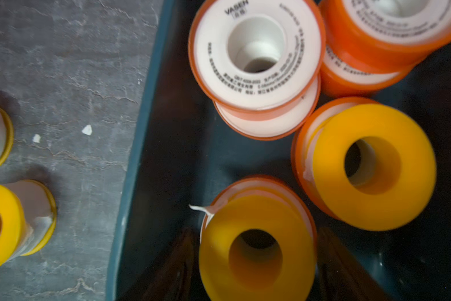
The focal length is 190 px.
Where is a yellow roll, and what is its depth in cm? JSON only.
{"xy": [378, 201], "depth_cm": 9.5}
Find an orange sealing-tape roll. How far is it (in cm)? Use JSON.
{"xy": [397, 8], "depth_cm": 11.0}
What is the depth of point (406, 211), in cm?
9.3
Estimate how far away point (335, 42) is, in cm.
11.3
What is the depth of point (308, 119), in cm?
12.1
